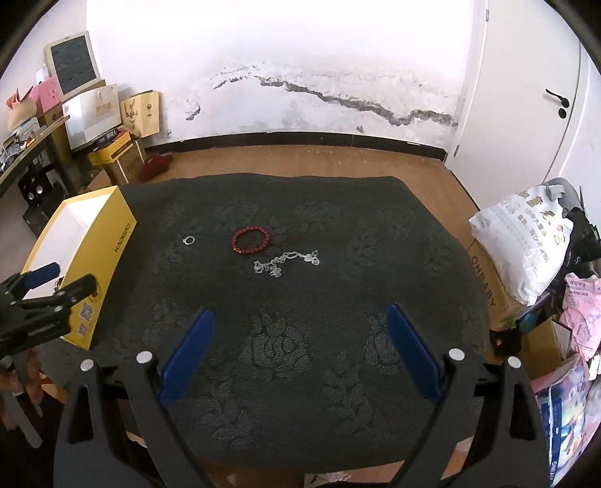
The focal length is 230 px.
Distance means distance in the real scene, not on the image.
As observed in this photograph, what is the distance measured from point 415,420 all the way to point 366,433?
0.07m

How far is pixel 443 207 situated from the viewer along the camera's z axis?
1187mm

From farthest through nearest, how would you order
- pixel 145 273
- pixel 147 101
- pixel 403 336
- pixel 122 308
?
1. pixel 147 101
2. pixel 145 273
3. pixel 122 308
4. pixel 403 336

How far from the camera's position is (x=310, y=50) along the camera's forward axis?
1048 millimetres

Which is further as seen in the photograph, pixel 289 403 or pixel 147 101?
pixel 147 101

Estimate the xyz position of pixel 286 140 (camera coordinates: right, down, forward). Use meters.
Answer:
(-0.114, -0.770, 1.546)

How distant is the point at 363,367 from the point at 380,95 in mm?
1628

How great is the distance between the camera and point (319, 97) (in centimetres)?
130.9

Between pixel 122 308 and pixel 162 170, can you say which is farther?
pixel 162 170

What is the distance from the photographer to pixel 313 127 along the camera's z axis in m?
1.48

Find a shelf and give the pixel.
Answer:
(39, 145)

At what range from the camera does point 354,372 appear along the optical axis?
25.7cm

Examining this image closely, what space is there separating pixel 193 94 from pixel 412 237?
1.65 m

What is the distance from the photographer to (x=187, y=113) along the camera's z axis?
4.372 ft

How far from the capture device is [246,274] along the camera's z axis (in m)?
0.35

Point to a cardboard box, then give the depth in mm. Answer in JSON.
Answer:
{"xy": [493, 286], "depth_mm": 614}

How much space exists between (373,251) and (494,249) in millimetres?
564

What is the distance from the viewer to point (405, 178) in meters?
1.35

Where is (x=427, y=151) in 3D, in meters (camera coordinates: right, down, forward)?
(1.012, -0.768, 1.542)
